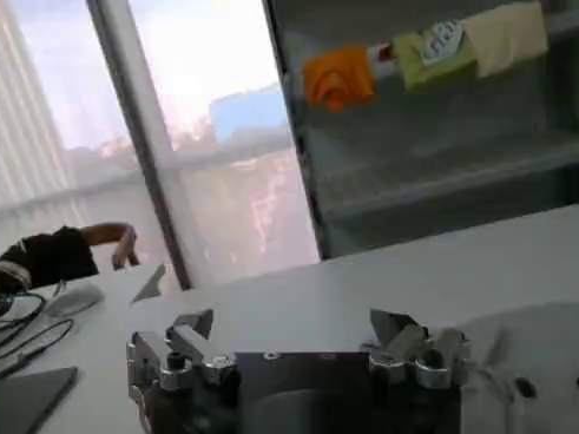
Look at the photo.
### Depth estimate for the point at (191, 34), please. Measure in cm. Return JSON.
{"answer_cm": 162.0}

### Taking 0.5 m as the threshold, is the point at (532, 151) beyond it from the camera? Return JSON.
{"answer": true}

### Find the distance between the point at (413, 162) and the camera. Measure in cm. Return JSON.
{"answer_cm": 145.6}

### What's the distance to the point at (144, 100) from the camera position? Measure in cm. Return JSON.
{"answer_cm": 170.2}

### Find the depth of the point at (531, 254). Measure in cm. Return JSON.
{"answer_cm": 51.5}

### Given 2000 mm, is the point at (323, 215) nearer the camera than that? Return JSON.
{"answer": true}

